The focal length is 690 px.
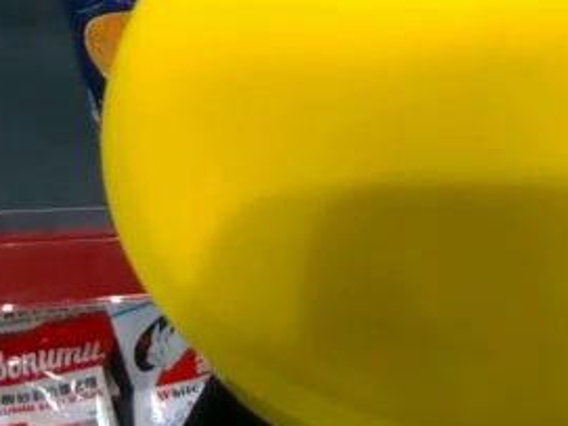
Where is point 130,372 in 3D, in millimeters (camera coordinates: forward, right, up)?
(712, -148, -160)

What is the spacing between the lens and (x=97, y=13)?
0.281 m

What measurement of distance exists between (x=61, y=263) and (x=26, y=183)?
0.044 metres

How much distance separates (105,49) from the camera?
0.959ft

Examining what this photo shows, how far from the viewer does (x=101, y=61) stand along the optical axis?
300 millimetres

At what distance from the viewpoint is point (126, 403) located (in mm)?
707

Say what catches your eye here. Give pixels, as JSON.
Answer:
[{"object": "yellow-lidded can", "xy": [499, 175]}]

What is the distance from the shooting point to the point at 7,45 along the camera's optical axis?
0.425 m

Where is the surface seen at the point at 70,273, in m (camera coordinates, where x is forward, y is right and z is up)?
(0.349, -0.099, -0.030)

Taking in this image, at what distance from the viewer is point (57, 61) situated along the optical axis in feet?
1.370

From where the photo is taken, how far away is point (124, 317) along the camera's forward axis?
73.1 cm

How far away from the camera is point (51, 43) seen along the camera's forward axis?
1.401 ft
